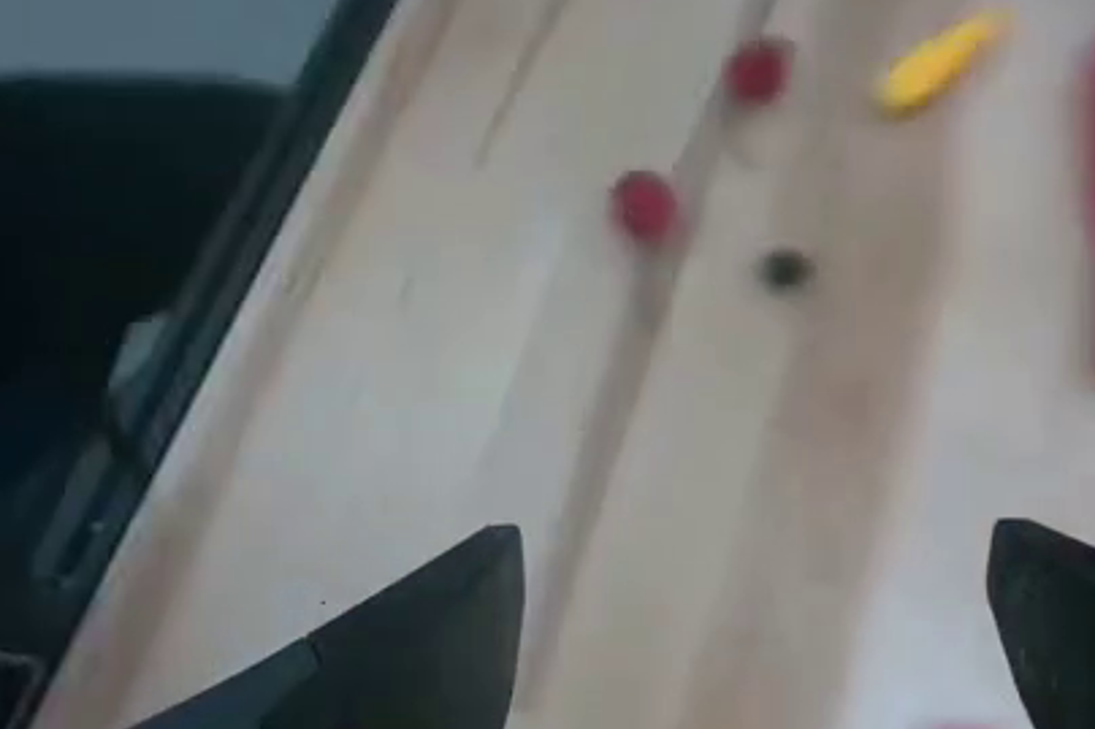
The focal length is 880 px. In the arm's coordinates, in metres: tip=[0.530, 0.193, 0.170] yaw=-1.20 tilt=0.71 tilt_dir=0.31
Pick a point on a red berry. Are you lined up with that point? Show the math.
Red berry: at (646, 199)
Where the gripper would land, going straight down: (679, 653)
Error right in the image ~ -0.012 m
Error up in the image ~ 0.153 m
Image right, in the arm's axes = (cos(yaw), sin(yaw)) = (cos(-1.20), sin(-1.20)) = (0.362, -0.932)
Image up, in the arm's axes = (-sin(yaw), cos(yaw)) = (0.932, 0.362)
Move = error right * image right + error up * image up = -0.012 * (0.362, -0.932) + 0.153 * (0.932, 0.362) = (0.138, 0.067) m
New position = tip + move = (0.530, 0.193) + (0.138, 0.067) = (0.668, 0.260) m
Length of the move = sqrt(0.138**2 + 0.067**2) = 0.153 m
Lined up (within 0.02 m)? 0.153 >= 0.02, so no
